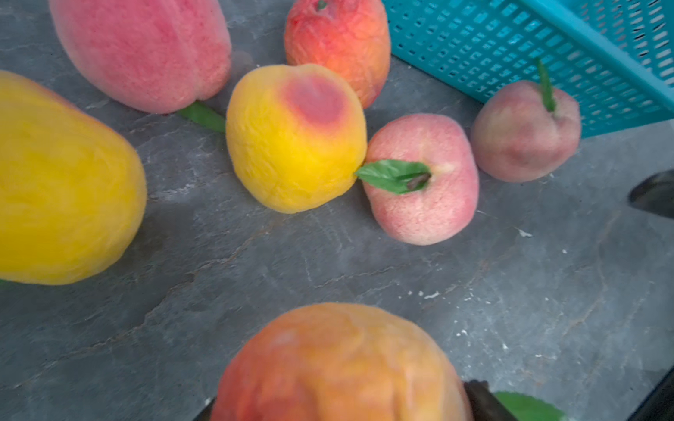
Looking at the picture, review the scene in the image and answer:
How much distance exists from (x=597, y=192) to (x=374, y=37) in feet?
1.08

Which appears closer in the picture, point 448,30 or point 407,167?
point 407,167

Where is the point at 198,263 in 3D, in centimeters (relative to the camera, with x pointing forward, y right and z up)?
(17.2, -8.0, -3.0)

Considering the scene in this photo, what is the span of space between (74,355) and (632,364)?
0.46 metres

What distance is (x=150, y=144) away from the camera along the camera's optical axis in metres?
0.18

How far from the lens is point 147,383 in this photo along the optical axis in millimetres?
149

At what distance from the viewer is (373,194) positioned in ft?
0.59

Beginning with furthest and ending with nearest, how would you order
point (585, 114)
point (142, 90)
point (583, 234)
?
point (583, 234), point (585, 114), point (142, 90)

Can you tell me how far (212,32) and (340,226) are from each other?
0.13 metres

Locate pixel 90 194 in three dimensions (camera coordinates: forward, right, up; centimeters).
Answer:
(11.5, -9.3, 0.5)

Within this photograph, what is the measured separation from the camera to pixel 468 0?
7.66 inches

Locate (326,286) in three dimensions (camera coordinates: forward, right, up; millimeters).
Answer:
(192, -7, -49)

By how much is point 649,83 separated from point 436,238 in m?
0.19

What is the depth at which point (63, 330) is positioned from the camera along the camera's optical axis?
14.5cm

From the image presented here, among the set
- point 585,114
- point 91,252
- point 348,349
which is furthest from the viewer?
point 585,114

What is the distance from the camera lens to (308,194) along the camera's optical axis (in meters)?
0.16

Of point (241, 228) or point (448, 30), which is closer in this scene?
point (241, 228)

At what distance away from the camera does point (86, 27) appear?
130mm

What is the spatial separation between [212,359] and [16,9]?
8.45 inches

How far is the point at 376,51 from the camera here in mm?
183

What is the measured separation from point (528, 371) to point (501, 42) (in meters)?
0.25

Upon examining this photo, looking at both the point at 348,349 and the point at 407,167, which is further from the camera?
the point at 407,167

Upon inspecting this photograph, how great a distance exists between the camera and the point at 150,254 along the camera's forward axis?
16.5cm
